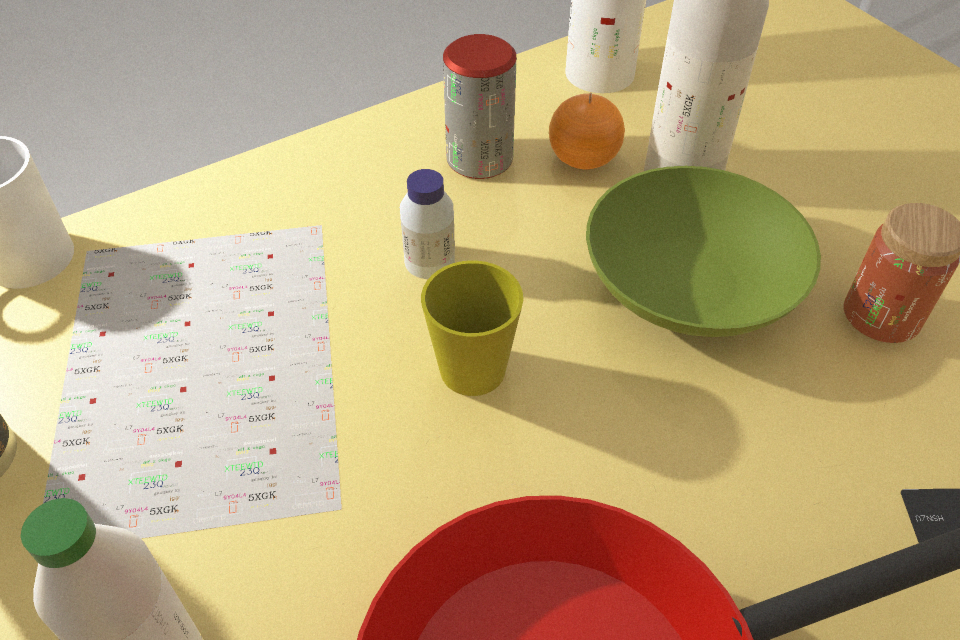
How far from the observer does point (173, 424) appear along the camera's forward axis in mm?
684

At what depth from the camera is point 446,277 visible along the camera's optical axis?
26.63 inches

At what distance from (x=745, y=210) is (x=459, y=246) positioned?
10.13 inches

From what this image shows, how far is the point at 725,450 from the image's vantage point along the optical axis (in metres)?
0.669

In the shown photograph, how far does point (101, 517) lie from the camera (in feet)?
2.075

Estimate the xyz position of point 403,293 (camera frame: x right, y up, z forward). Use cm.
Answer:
(-6.6, 2.3, 77.2)

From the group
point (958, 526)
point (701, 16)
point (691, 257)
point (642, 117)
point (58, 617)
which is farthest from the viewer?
point (642, 117)

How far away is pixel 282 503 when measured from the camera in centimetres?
64.0

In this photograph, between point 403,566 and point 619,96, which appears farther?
point 619,96

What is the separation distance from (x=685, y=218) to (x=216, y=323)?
0.422 m

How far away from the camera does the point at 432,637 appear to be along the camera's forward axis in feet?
1.879

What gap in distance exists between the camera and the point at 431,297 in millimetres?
670

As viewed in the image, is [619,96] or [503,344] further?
[619,96]

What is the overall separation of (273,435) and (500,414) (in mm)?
173

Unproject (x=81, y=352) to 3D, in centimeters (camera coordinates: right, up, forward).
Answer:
(-32.4, -2.6, 73.0)

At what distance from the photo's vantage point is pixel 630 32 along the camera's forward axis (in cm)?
91.5

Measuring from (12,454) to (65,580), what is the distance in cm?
27.3

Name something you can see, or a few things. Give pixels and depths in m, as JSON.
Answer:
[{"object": "jar", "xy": [904, 272], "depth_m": 0.674}, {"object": "cup", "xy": [472, 310], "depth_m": 0.706}]
